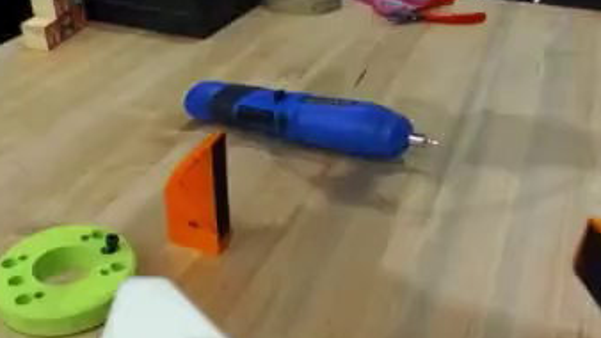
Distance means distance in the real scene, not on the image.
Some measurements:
Euclidean point (x=13, y=219)–point (x=489, y=313) = 33.9 cm.
depth to point (x=63, y=43) = 76.4 cm.
point (x=15, y=299) compared to point (x=13, y=219), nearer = Point (x=15, y=299).
point (x=143, y=168) depth estimate = 53.2 cm.
point (x=123, y=335) distance to camera = 14.4 cm.
depth to point (x=489, y=313) = 40.0 cm.
point (x=340, y=116) depth (from camera) = 53.2 cm.
